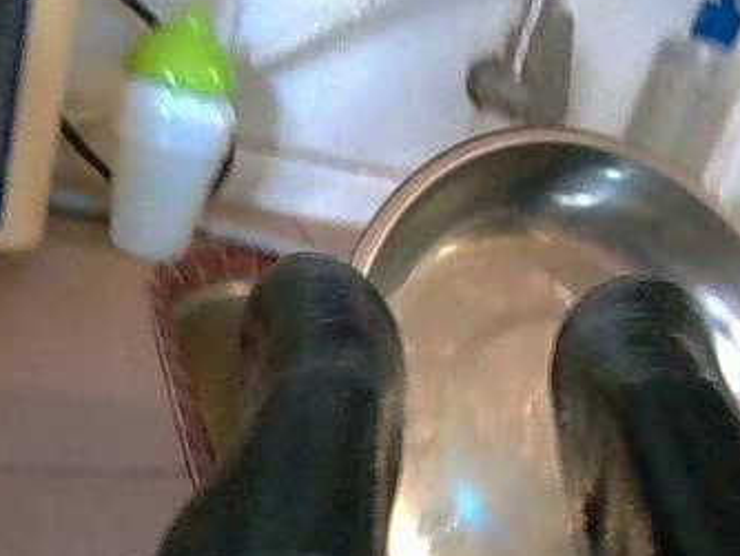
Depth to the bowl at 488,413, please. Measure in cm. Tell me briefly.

The camera sees the bowl at 488,413 at a depth of 21.3 cm.

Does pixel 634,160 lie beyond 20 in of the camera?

No

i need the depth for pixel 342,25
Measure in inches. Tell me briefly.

Pixel 342,25 appears at a camera distance of 20.3 in.

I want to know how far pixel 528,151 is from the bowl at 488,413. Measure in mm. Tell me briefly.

A string stretched from pixel 528,151 to the bowl at 488,413 would measure 77 mm.

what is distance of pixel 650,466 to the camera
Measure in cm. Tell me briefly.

Pixel 650,466 sits 7.0 cm from the camera.

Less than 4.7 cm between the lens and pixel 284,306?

No

